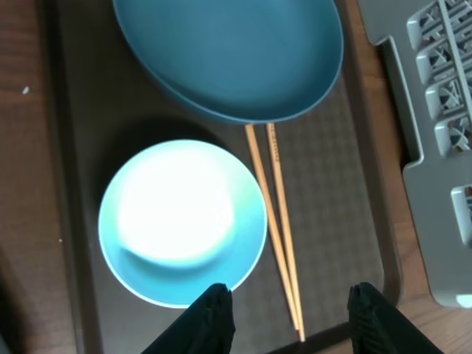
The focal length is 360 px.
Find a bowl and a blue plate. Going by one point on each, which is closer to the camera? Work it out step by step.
Bowl: at (181, 211), depth ≈ 30.2 cm
Blue plate: at (234, 31), depth ≈ 35.2 cm
Depths: 30.2 < 35.2
Answer: bowl
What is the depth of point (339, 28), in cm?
34.6
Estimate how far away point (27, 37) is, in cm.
27.5
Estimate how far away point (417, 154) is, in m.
0.414
